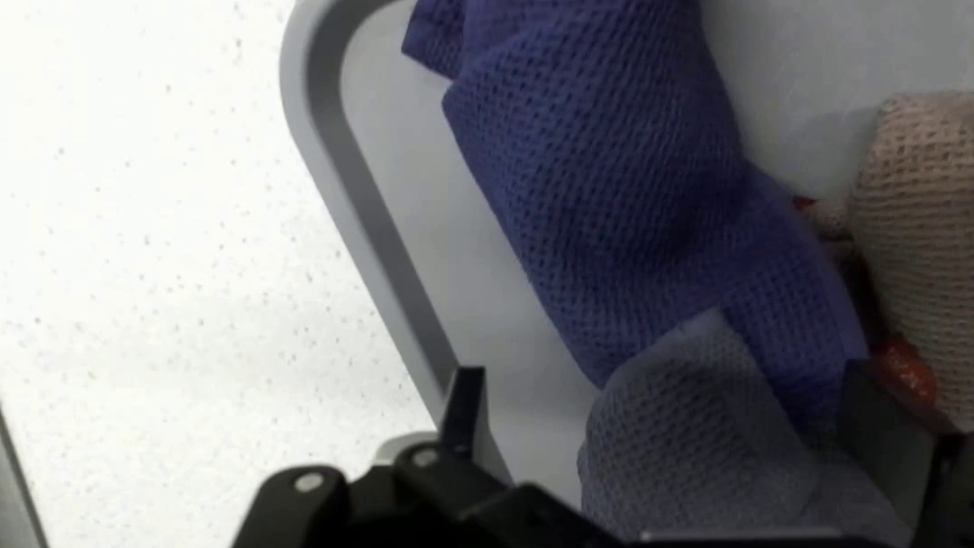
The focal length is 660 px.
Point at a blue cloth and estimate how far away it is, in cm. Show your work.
Position in the image: (660, 235)
Opposite edges: (522, 265), (739, 146)
Size in pixels = √((739 − 522)² + (265 − 146)²) = 247 px
Actual size ≈ 8.7 cm
Depth = focal length × actual size ÷ size in pixels = 660 × 8.7 ÷ 247 = 23.2 cm
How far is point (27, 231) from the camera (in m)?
0.324
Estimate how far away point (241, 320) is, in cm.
33.6
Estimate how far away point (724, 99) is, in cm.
23.6
